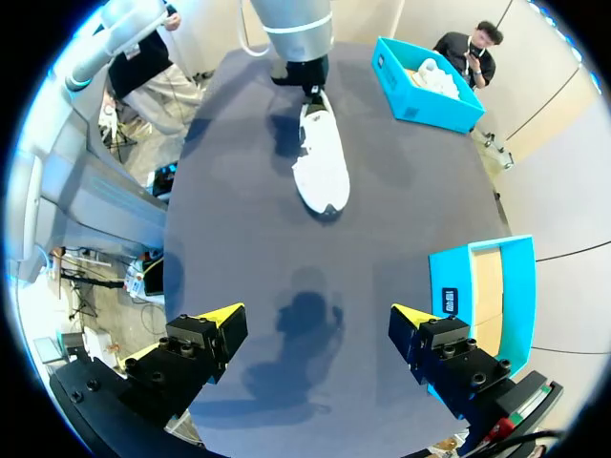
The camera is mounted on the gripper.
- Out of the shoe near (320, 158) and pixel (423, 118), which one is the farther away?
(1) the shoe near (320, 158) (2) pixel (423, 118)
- 2
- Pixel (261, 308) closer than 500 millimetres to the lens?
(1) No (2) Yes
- 2
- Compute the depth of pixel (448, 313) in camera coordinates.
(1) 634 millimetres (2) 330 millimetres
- 2
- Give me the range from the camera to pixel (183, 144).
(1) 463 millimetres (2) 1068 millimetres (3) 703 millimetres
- 1
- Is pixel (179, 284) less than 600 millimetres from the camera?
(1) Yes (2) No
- 1
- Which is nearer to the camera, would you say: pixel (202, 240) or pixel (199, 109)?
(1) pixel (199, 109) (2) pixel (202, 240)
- 2
